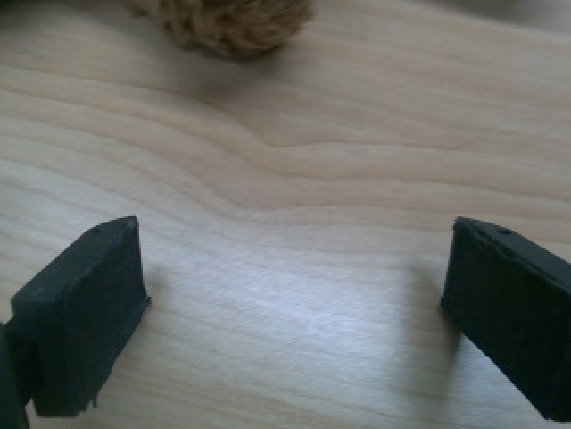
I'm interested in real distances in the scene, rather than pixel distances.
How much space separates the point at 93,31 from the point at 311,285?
13.2cm

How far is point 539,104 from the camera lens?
143mm

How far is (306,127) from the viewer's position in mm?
132

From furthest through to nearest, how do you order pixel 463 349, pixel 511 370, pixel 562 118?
pixel 562 118 → pixel 463 349 → pixel 511 370

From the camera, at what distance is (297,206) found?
0.12 meters

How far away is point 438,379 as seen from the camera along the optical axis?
0.313 feet

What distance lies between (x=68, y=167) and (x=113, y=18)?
2.92 inches

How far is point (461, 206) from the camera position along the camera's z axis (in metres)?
0.12

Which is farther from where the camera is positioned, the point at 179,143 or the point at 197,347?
the point at 179,143

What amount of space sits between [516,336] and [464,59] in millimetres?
117

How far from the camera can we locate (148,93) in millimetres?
135

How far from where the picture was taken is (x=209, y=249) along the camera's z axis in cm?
10.8

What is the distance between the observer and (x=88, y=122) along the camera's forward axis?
12.7 centimetres

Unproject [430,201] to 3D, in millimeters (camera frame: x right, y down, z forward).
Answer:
(44, -4, 121)

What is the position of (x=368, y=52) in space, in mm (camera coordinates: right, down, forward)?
(32, -62, 152)

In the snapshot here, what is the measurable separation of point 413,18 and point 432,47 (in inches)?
0.71

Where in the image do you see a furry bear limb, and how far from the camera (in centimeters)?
(231, 24), 12.7 centimeters

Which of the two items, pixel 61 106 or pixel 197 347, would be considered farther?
pixel 61 106
